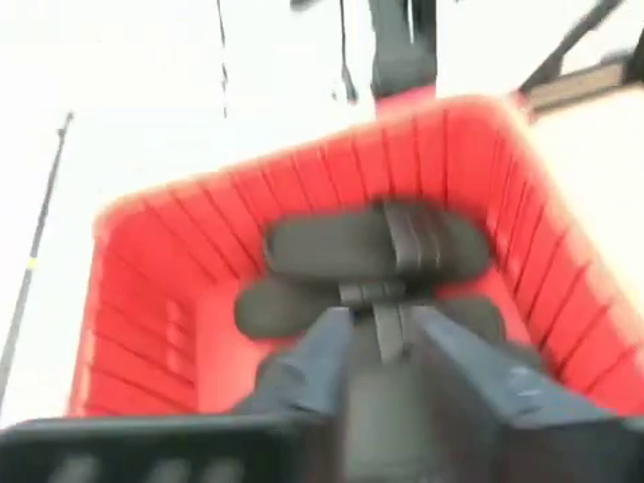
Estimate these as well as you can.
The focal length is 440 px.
Tell me if the dark slide at pixel [379, 322] is nearer to the camera than 0.31m. Answer: Nope
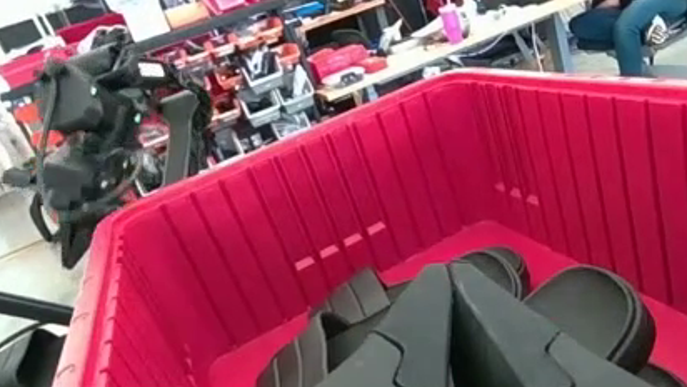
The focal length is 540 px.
Tell me if the surface at [672, 237] is nearer to the camera than 0.72m. Answer: Yep
